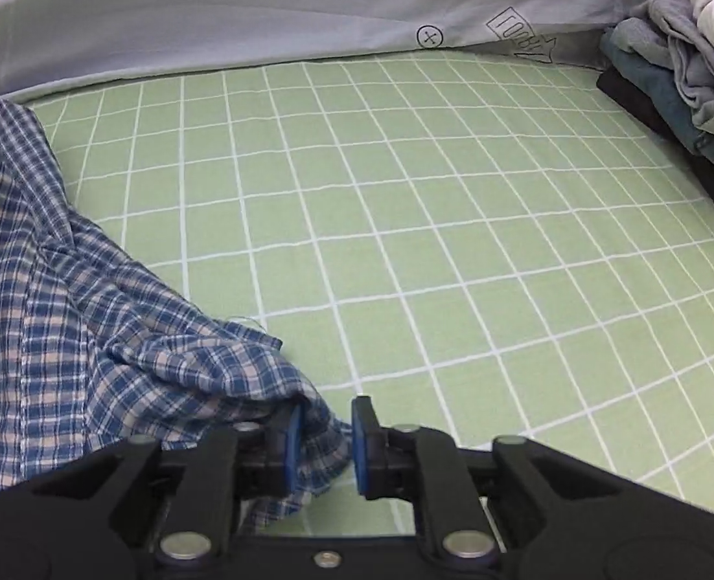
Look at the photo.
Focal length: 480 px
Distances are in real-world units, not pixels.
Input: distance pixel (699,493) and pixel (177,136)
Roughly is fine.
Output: 0.40m
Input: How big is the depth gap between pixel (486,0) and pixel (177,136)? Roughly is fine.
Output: 0.10m
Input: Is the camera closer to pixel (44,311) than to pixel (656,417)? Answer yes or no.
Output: yes
